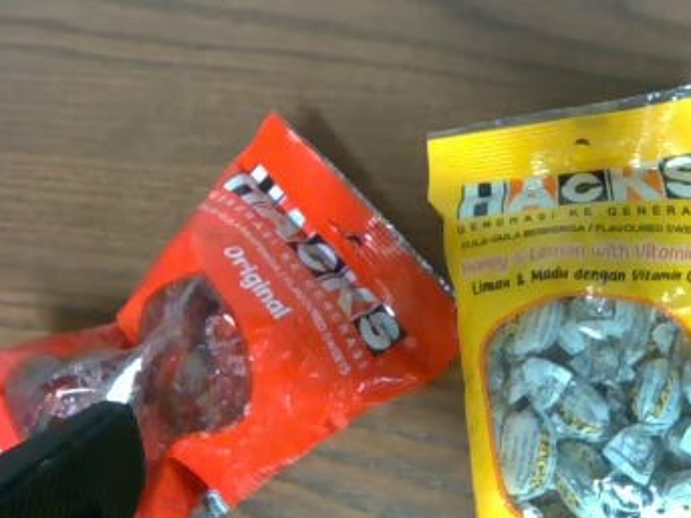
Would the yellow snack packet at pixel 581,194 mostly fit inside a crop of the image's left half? No.
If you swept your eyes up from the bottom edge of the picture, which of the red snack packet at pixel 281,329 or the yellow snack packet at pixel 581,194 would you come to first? The red snack packet.
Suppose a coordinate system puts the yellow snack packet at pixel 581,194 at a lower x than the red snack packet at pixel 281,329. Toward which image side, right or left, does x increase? Left.
